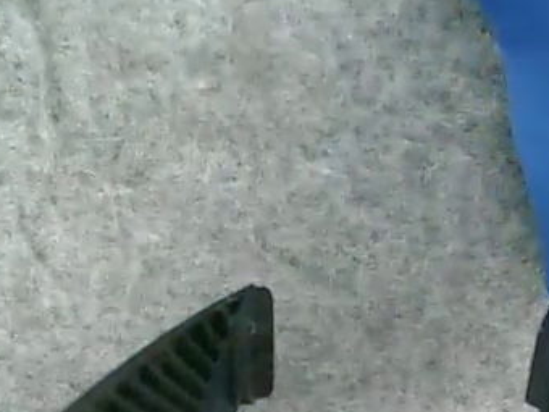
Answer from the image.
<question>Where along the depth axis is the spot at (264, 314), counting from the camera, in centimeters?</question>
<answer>12.6 centimeters from the camera.</answer>
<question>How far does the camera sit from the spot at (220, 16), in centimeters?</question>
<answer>The depth is 20.0 centimeters.</answer>
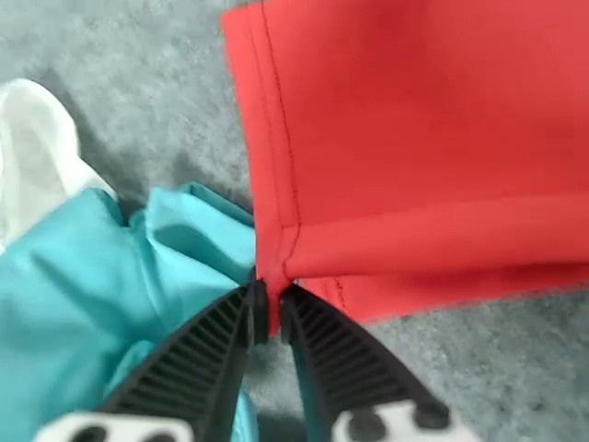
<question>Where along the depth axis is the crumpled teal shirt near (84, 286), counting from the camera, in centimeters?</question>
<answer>17.5 centimeters from the camera.</answer>
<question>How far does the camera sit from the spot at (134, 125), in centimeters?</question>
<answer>The depth is 20.1 centimeters.</answer>
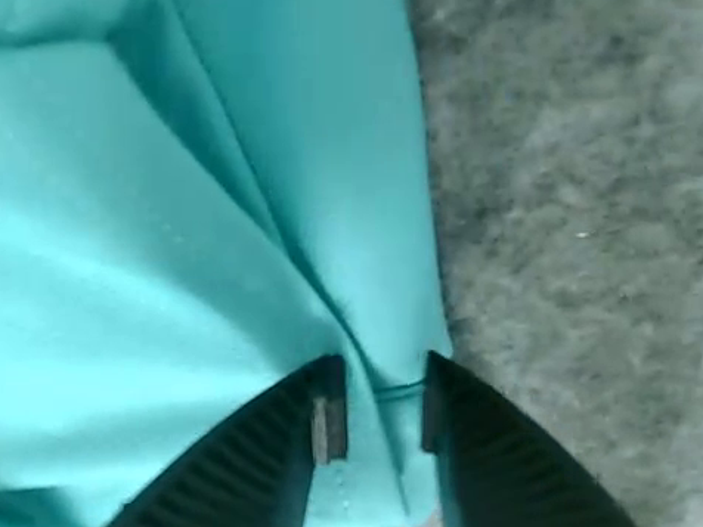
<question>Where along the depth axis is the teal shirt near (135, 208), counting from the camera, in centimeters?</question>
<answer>11.1 centimeters from the camera.</answer>
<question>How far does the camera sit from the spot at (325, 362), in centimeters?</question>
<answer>The depth is 12.8 centimeters.</answer>
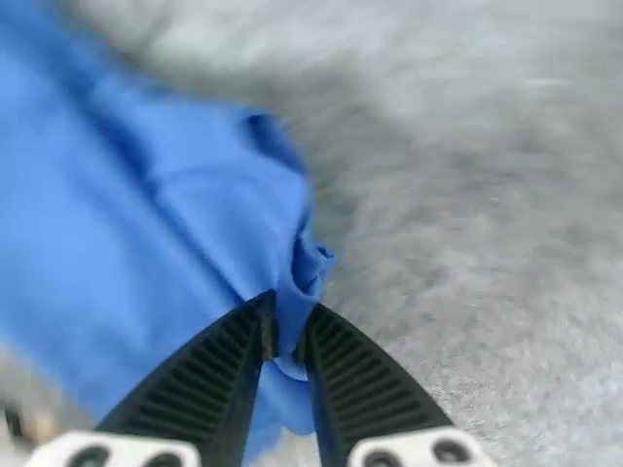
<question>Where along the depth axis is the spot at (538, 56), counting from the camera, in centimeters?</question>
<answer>14.8 centimeters from the camera.</answer>
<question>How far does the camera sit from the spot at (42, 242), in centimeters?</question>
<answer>The depth is 17.4 centimeters.</answer>
